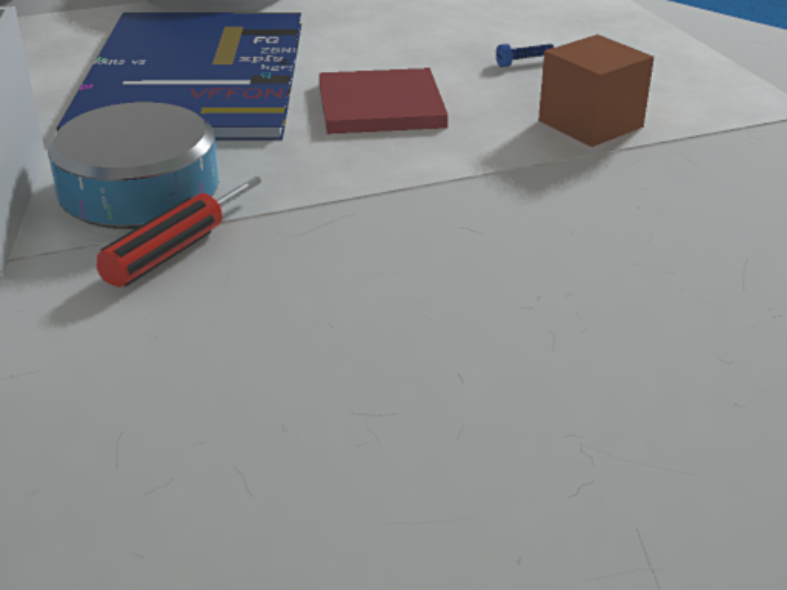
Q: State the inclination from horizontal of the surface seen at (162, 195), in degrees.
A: around 90 deg
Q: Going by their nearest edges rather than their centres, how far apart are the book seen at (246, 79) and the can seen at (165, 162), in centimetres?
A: around 2 cm
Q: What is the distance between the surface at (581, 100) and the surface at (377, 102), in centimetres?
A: around 12 cm
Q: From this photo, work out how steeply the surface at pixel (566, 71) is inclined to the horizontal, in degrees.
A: around 89 deg
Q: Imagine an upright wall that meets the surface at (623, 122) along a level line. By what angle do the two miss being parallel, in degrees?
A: around 0 deg
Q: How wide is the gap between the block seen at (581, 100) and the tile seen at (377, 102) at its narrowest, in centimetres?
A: around 6 cm
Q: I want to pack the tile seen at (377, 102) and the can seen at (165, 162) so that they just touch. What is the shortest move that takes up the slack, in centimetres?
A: around 8 cm
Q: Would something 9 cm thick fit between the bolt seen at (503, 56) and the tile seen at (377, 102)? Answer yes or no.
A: no
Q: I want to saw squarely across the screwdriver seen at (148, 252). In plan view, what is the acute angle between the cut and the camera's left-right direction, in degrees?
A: around 34 deg
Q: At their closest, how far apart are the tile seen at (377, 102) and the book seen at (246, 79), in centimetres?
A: around 2 cm
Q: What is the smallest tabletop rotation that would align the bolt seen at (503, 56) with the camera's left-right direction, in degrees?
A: around 19 deg
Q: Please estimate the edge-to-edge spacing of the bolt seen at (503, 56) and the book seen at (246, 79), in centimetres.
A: around 14 cm
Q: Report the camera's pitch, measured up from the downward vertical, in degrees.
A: around 55 deg
